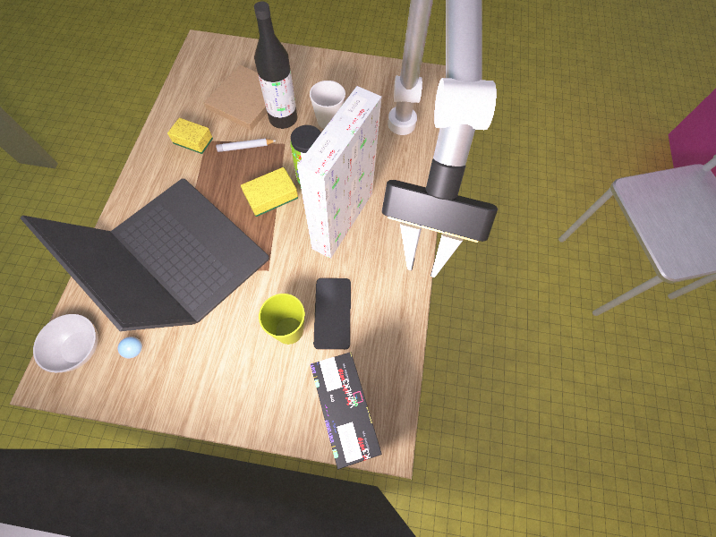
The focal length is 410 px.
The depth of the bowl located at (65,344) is 84.1 cm.
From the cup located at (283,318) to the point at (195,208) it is 34.5 cm.
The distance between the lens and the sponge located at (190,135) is 101.5 cm.
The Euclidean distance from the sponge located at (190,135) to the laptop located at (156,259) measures 32.6 cm.
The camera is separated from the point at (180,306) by 86.4 cm.
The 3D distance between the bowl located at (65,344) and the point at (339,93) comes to 83.3 cm.
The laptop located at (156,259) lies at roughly 91.1 cm from the camera.
